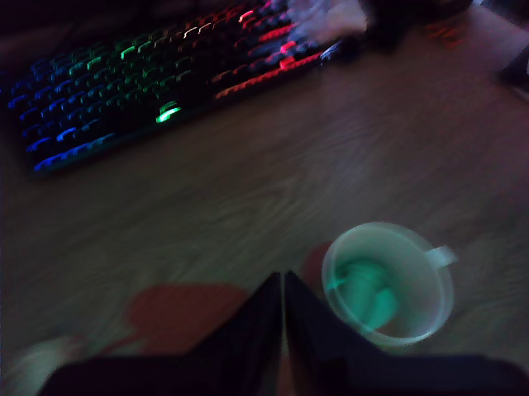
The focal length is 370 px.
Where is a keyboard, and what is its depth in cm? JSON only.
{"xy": [85, 101], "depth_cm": 36.9}
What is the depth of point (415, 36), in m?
0.56
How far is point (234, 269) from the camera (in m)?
0.33
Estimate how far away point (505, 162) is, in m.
0.43
